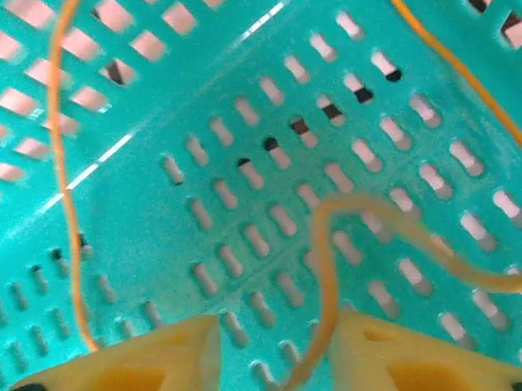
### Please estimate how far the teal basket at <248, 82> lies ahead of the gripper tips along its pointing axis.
Around 0.056 metres to go.

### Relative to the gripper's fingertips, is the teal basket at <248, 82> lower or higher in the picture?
The teal basket at <248, 82> is higher in the picture.

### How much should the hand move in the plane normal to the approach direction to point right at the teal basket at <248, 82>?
Move 0.007 metres to the left and 0.037 metres up.

